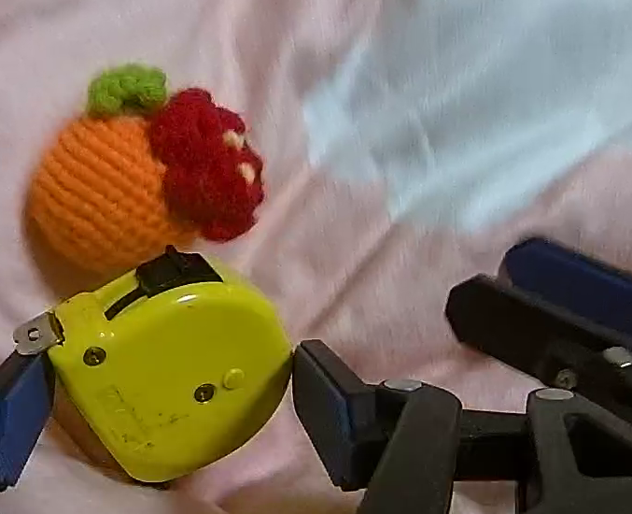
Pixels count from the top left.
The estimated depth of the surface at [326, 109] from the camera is 9.0 inches.
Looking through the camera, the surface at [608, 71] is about 9.0 inches away.
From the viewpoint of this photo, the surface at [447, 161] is 9.1 inches away.
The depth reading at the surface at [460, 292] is 6.8 inches.
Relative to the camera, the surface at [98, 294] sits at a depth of 5.4 inches.
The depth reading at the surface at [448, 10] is 8.6 inches.
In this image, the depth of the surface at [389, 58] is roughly 8.9 inches.
